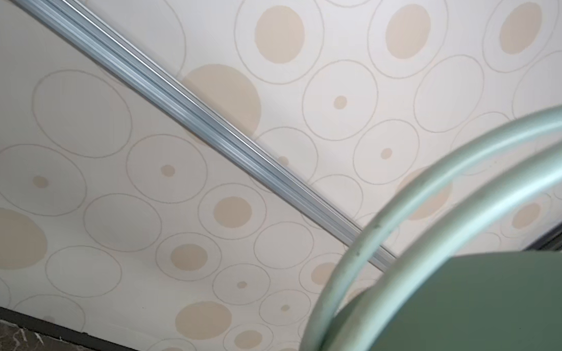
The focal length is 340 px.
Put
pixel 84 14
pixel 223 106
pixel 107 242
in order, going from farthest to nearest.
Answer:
pixel 107 242, pixel 223 106, pixel 84 14

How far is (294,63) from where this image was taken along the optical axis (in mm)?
431

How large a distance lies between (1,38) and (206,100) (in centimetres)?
20.7

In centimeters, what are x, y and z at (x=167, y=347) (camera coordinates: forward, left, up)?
(66.3, 22.2, -31.7)

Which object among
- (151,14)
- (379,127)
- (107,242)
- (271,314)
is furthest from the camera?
(271,314)

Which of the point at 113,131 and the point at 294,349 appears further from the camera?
the point at 294,349

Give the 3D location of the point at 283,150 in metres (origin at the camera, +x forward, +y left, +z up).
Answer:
(0.488, -0.005, 0.031)

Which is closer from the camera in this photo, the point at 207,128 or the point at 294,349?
the point at 207,128

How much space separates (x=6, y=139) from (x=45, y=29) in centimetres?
13.9

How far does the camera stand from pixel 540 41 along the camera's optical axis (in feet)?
1.505

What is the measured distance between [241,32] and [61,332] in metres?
0.529

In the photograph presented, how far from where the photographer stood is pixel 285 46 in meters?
0.420

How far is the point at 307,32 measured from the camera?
41.5 centimetres

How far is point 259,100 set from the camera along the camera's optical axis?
448 millimetres

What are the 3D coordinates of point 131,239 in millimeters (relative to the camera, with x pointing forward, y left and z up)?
(530, 226, -92)

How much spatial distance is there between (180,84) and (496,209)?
0.392 metres

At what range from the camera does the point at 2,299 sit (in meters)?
0.538

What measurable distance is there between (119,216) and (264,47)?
305 millimetres

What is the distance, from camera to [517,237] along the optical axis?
2.173 feet

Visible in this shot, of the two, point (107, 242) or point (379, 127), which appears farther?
point (107, 242)

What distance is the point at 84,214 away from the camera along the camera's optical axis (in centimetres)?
49.7

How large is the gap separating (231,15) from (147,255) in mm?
359

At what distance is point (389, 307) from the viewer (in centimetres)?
6.5
